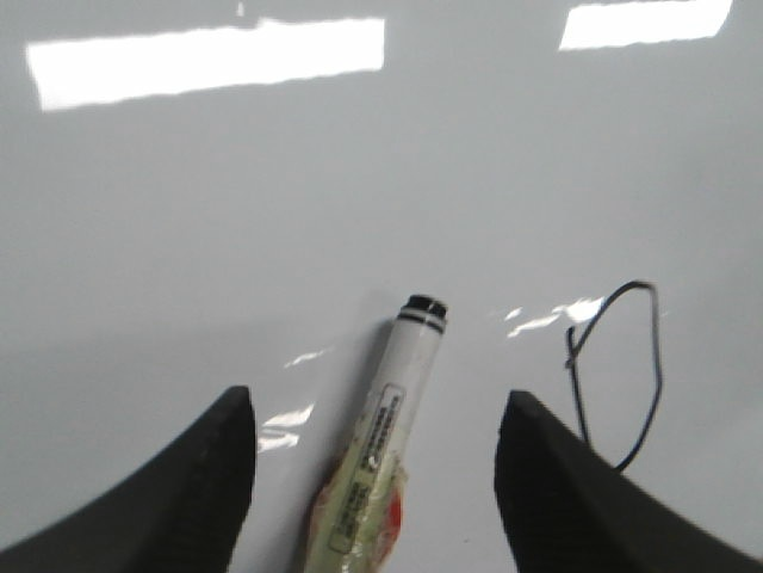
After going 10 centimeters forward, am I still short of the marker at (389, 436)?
No
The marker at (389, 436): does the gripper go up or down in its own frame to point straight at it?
Down
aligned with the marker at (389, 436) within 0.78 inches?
No
